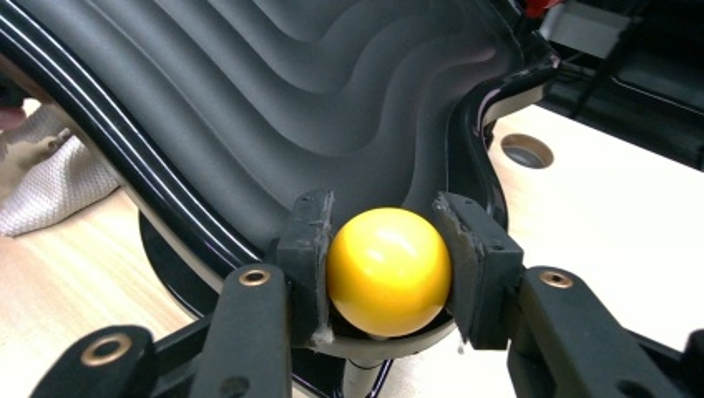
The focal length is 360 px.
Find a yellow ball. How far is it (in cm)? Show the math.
Location: (389, 271)
Opposite edges: (389, 208), (389, 335)
Size in the image = 335 - 208 = 127 px
Actual size: about 3.0 cm
Depth = focal length * actual size / size in the image = 360 * 3.0 / 127 = 8.5 cm
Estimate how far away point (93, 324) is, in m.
0.206
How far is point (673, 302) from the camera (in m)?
0.244
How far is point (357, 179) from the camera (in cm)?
14.0
